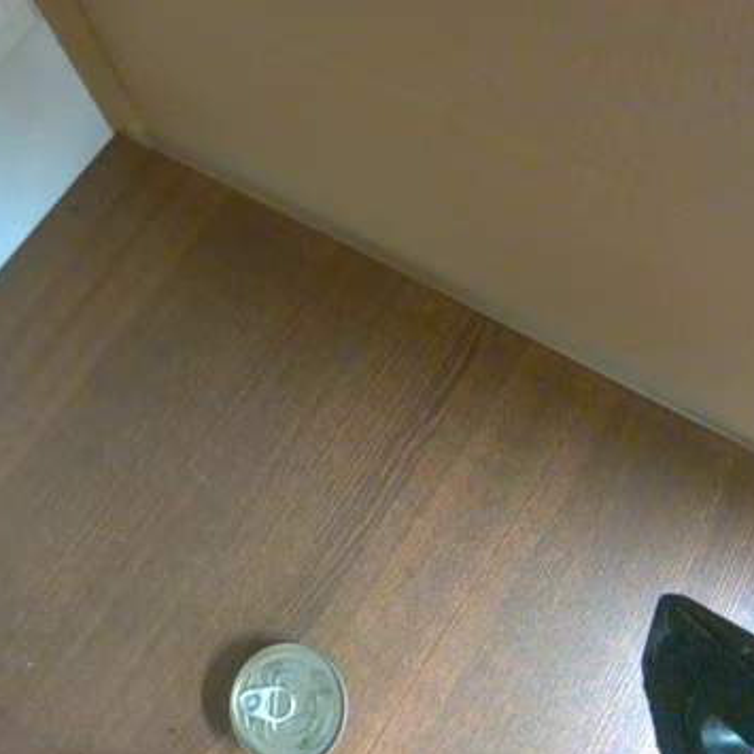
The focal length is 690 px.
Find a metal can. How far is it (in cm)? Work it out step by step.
Position in the image: (287, 699)
Endpoints: (230, 704), (347, 704)
Apparent size = 347 - 230 = 117 px
True size ~ 7.6 cm
Depth = focal length * true size / apparent size = 690 * 7.6 / 117 = 44.8 cm
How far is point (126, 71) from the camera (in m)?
0.585
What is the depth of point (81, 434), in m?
0.571
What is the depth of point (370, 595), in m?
0.490
